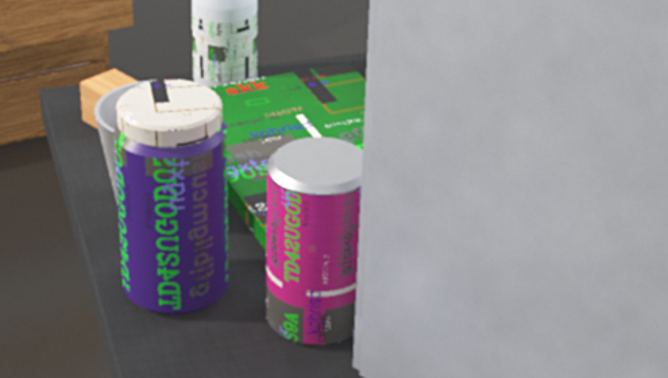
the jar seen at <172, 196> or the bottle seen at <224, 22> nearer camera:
The jar.
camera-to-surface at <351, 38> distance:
293.6 centimeters.
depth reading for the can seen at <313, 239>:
89.5 centimeters.
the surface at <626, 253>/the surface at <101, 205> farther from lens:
The surface at <101, 205>.
